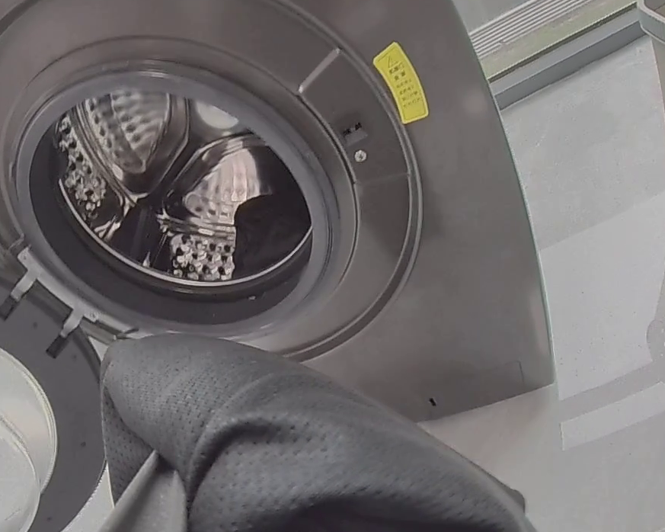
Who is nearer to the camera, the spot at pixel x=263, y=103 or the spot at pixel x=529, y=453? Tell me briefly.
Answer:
the spot at pixel x=263, y=103
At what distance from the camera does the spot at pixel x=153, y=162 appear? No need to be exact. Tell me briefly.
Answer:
Around 24 in.
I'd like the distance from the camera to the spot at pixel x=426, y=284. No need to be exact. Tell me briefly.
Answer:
Maybe 15 in.
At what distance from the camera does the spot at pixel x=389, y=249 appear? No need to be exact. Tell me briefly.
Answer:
I'd estimate 14 in.
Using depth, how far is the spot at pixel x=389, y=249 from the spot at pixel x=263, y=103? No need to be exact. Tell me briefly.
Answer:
About 7 in, straight-line.
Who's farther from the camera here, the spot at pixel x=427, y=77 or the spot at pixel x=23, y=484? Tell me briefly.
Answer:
the spot at pixel x=23, y=484
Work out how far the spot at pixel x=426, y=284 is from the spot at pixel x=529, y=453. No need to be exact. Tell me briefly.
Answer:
About 12 in.
